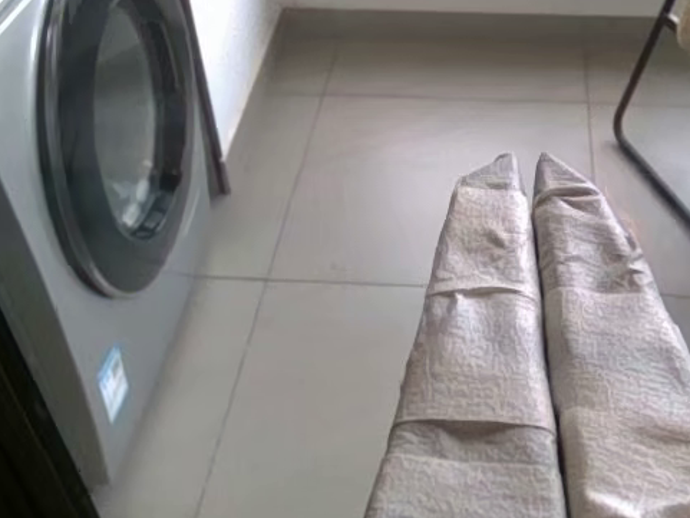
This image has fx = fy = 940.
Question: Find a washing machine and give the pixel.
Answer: (x=17, y=45)

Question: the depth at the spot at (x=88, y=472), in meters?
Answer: 1.26

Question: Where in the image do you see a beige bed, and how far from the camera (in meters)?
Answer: No beige bed in view

